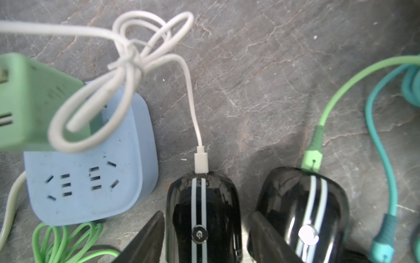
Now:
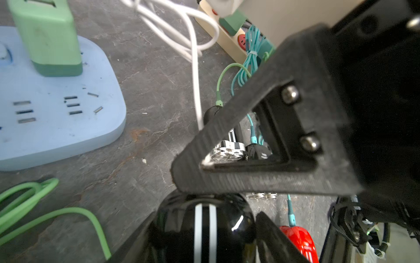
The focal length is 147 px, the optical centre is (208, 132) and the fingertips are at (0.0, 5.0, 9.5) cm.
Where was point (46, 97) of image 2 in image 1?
[77, 169]
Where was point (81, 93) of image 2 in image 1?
[102, 164]
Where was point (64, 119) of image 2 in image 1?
[88, 195]
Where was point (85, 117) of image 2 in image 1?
[103, 193]
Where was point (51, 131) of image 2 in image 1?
[80, 207]
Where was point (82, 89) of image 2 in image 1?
[103, 157]
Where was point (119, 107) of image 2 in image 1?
[133, 180]
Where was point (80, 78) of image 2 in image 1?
[101, 143]
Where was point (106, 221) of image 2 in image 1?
out of view
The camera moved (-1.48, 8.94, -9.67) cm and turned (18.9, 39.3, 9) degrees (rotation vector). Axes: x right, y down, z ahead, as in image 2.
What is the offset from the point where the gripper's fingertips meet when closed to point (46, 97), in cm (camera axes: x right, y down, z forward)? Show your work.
Match in image 1: (77, 169)
Lens distortion: small
With the camera's turn undone = (77, 169) rotated by (-18.9, -39.3, -9) degrees = (-1793, 1147)
Parallax in x = -1793 − 46 = -1839 px
Pixels from centre = -1793 − 208 = -2001 px
Depth = (focal length × move right − pixels from centre × move ahead) / parallax = (147 × (-1.48) − (-2001) × (-9.67)) / (-1839) = (-217.56 − 19349.67) / (-1839) = -19567.23 / (-1839) = 10.6 cm
Right of the camera = (x − centre x) × depth / focal length = (46 − 208) × 10.6 / 147 = -11.7 cm
Down from the camera = (y − centre y) × depth / focal length = (97 − 132) × 10.6 / 147 = -2.5 cm
Offset = (right, down, depth) − fingertips = (-11.7, -2.5, 10.6) − (0.0, 5.0, 9.5) = (-11.7, -7.5, 1.1) cm
Would closing now pinch that exact spot? no
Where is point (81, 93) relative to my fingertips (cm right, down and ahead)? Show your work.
Match in image 1: (102, 164)
Lens distortion: small
With the camera's turn undone = (102, 164) rotated by (-18.9, -39.3, -9) degrees = (-567, 542)
Parallax in x = -567 − 81 = -648 px
Pixels from centre = -567 − 208 = -775 px
Depth = (focal length × move right − pixels from centre × move ahead) / parallax = (147 × (-1.48) − (-775) × (-9.67)) / (-648) = (-217.56 − 7494.25) / (-648) = -7711.81 / (-648) = 11.9 cm
Right of the camera ≈ -10.3 cm
Down from the camera ≈ -3.0 cm
Offset = (right, down, depth) − fingertips = (-10.3, -3.0, 11.9) − (0.0, 5.0, 9.5) = (-10.3, -8.0, 2.4) cm
Would closing now pinch that exact spot? no
